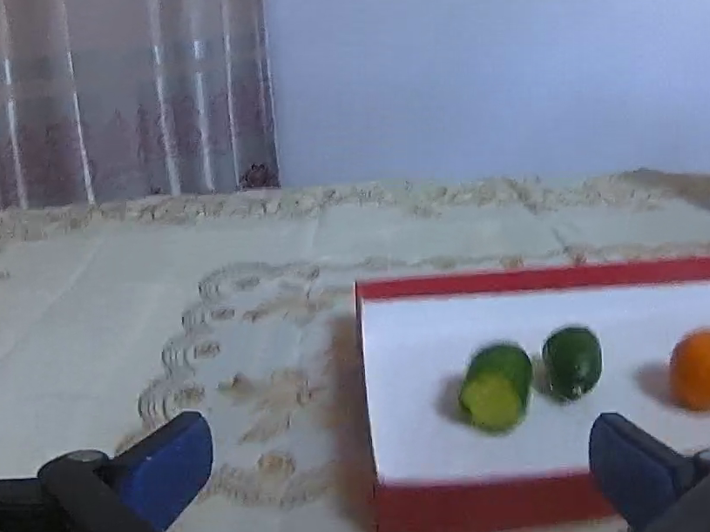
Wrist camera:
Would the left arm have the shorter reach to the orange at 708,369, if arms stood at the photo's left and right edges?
no

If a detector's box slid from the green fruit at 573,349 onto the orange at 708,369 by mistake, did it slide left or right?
right

